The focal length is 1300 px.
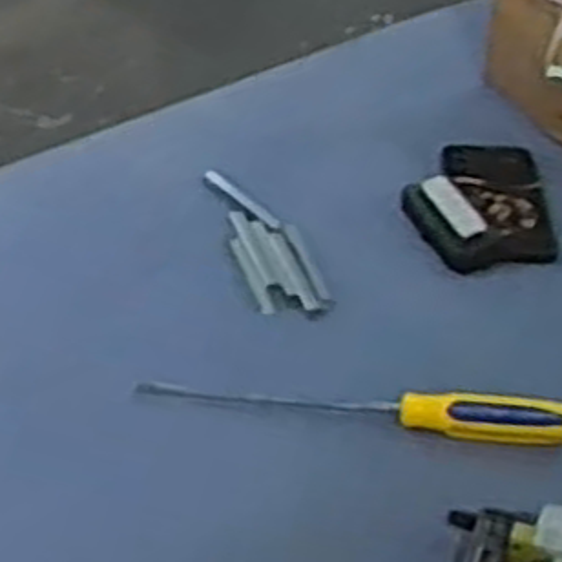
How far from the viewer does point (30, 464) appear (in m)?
0.854

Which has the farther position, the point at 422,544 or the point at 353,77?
the point at 353,77

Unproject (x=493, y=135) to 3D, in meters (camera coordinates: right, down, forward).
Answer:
(0.192, -0.131, 1.180)

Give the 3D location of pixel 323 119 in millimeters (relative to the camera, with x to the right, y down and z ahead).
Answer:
(40, -151, 1218)

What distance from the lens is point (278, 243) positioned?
1.017m

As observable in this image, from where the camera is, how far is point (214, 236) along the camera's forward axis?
1.019 metres

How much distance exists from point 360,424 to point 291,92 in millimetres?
477

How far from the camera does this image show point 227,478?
0.831 m

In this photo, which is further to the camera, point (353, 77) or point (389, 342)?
point (353, 77)

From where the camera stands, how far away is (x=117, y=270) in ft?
3.207

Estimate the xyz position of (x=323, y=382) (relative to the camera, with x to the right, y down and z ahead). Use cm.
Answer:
(2.9, 7.0, 90.0)

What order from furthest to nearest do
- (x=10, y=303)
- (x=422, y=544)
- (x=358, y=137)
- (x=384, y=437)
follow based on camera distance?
(x=358, y=137) → (x=10, y=303) → (x=384, y=437) → (x=422, y=544)

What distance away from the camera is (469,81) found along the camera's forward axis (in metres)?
1.216

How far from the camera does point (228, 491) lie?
82.5 cm

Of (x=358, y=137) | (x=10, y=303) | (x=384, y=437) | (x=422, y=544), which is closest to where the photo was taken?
(x=422, y=544)

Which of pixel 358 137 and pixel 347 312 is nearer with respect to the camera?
pixel 347 312

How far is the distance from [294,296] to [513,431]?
0.204m

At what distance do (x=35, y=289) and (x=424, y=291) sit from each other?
31.2 centimetres

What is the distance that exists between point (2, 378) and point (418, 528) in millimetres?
314

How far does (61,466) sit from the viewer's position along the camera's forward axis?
851 mm

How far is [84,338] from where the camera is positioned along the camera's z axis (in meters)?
0.935

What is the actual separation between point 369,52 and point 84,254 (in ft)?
1.431

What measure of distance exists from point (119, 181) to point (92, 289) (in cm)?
12.1
